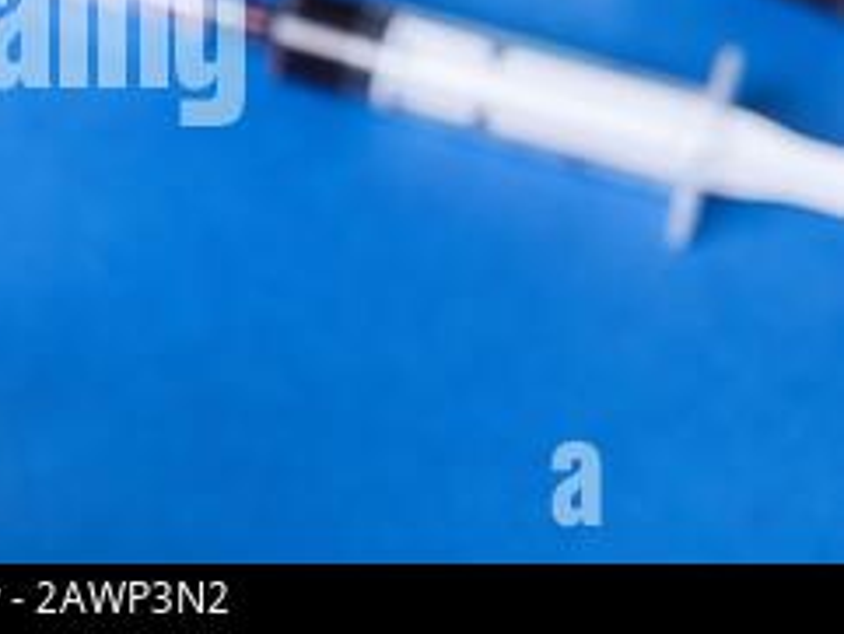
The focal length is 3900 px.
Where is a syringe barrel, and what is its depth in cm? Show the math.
Location: (495, 85)
Opposite edges: (271, 26), (709, 145)
Apparent span = √((709 - 271)² + (145 - 26)²) = 454 px
Physical span ≈ 5.8 cm
Distance = focal length · physical span / apparent span = 3900 · 5.8 / 454 = 49.8 cm
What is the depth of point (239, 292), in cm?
49.2
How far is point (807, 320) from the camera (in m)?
0.49
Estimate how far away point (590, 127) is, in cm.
49.6
